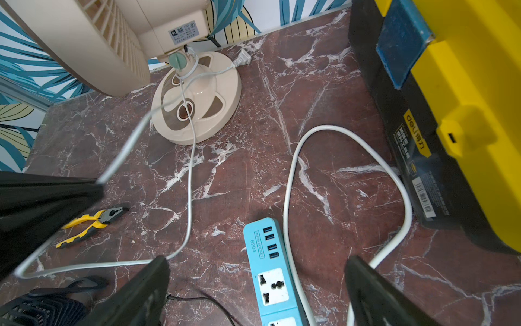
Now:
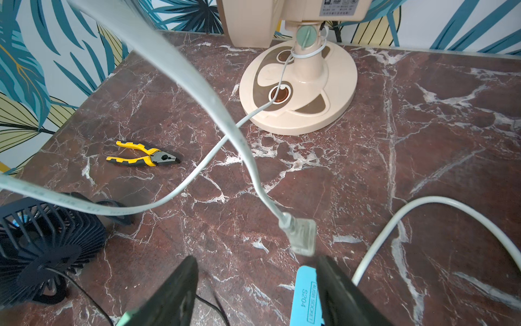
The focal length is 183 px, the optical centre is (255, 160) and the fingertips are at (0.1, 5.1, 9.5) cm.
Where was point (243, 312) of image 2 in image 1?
[224, 287]
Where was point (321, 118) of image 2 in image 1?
[223, 114]
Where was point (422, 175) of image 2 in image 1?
[301, 119]
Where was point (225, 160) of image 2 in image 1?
[166, 185]
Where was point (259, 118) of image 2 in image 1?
[177, 138]
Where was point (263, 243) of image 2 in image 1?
[219, 229]
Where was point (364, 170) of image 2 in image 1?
[266, 136]
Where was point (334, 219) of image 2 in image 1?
[260, 181]
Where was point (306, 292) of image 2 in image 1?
[253, 241]
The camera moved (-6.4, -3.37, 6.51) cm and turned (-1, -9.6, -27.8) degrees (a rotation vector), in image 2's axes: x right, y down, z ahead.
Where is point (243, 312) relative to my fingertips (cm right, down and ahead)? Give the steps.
In image 1: (224, 287)
Lens distortion: small
With the camera's turn undone = (224, 287) rotated by (1, 9.6, 27.8) degrees = (202, 257)
Shift in y = 257 − 312 = -55 px
Pixels from centre = 257 − 160 = 97 px
Depth = (focal length × move down − pixels from centre × move ahead) ÷ shift = (183 × (-3.37) − 97 × 6.51) ÷ (-55) = (-616.71 − 631.47) ÷ (-55) = -1248.18 ÷ (-55) = 22.7 cm
Right of the camera ≈ -1.5 cm
Down from the camera ≈ 17.6 cm
From the fingertips = (right, down, depth) − fingertips = (-1.5, 17.6, 22.7) − (0.1, 5.1, 9.5) = (-1.6, 12.5, 13.2) cm
Between the fingers? no
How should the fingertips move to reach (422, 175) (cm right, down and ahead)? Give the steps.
In image 1: (301, 119)
Lens distortion: small
With the camera's turn undone = (301, 119) rotated by (1, 9.6, 27.8) degrees = (350, 149)
Shift in x = 350 − 422 = -72 px
Pixels from centre = 350 − 255 = 95 px
Depth = (focal length × move right − pixels from centre × move ahead) ÷ shift = (183 × (-6.4) − 95 × 6.51) ÷ (-72) = (-1171.2 − 618.45) ÷ (-72) = -1789.65 ÷ (-72) = 24.9 cm
Right of the camera ≈ 22.8 cm
Down from the camera ≈ 1.9 cm
From the fingertips = (right, down, depth) − fingertips = (22.8, 1.9, 24.9) − (0.1, 5.1, 9.5) = (22.7, -3.2, 15.4) cm
Between the fingers? no
